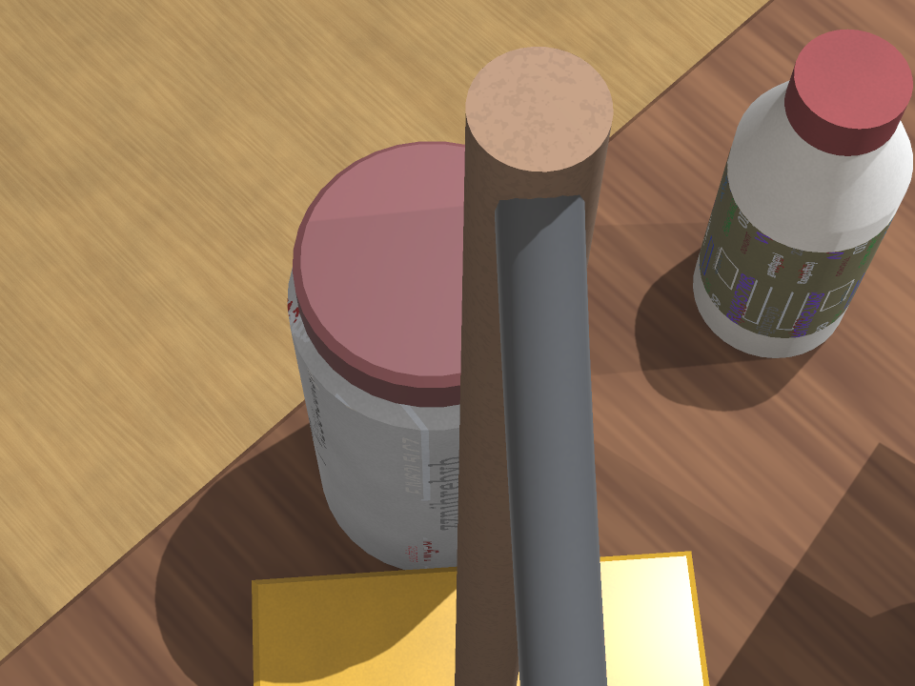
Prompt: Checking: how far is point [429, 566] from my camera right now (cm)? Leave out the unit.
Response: 46.8

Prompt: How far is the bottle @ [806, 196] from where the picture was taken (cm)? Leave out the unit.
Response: 43.1

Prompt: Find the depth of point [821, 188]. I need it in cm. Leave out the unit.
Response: 42.8

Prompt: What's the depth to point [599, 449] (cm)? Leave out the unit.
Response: 49.7

